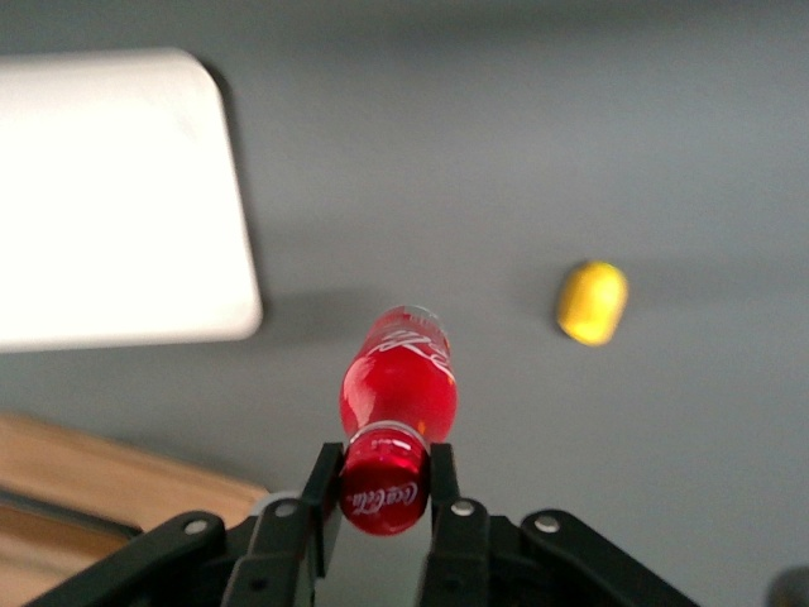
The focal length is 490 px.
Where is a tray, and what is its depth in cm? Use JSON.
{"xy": [114, 197], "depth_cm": 45.9}
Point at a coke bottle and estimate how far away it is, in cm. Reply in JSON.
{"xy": [398, 381], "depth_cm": 19.1}
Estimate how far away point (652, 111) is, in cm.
43.0
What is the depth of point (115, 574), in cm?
8.7
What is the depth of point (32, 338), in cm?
51.6
